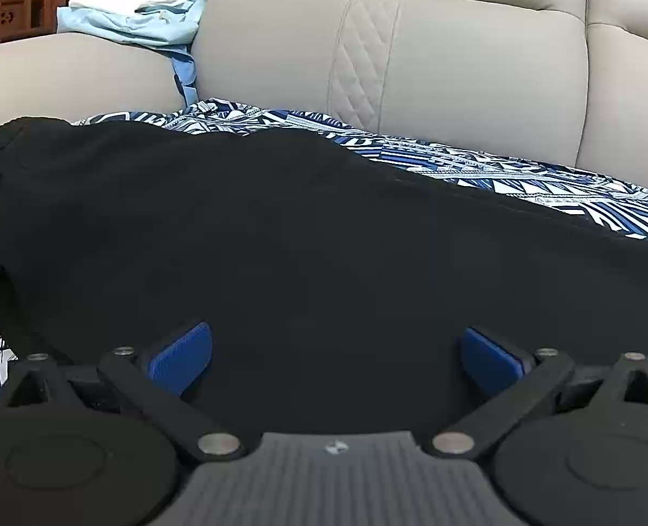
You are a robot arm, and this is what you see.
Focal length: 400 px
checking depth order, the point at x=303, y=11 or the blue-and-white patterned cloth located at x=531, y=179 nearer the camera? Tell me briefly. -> The blue-and-white patterned cloth located at x=531, y=179 sits closer.
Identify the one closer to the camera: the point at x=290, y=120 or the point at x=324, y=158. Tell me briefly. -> The point at x=324, y=158 is closer.
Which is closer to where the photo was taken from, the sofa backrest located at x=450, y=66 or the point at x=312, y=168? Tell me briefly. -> Closer: the point at x=312, y=168
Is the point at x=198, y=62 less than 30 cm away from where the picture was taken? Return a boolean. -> False
